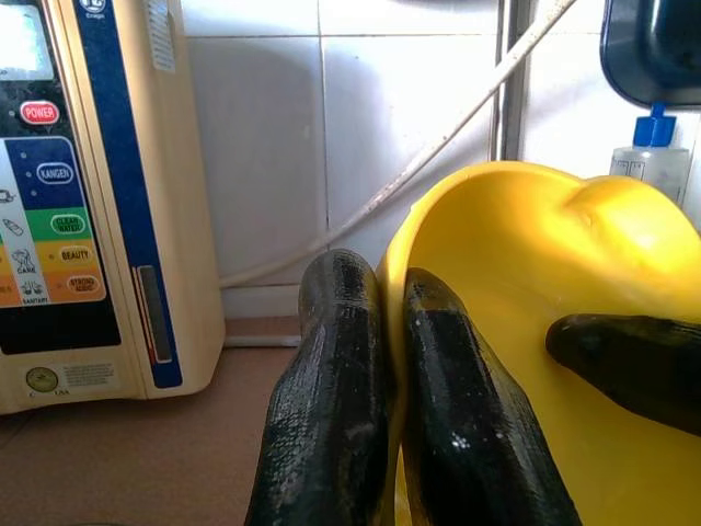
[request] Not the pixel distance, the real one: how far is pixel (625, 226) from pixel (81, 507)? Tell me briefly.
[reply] The 3D distance between pixel (625, 226) and pixel (81, 507) comes to 30.9 centimetres.
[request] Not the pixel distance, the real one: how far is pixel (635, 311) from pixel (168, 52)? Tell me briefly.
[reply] The 3D distance between pixel (635, 311) and pixel (168, 52) comes to 29.3 centimetres.
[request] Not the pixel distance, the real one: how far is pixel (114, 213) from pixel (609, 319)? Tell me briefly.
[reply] The 3D distance between pixel (114, 213) and pixel (609, 319) comes to 26.1 centimetres.
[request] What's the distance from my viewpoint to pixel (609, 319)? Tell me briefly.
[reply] The image puts pixel (609, 319) at a depth of 14.3 centimetres.
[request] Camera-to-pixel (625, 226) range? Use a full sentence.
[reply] From the viewpoint of this photo, pixel (625, 226) is 16.0 centimetres away.
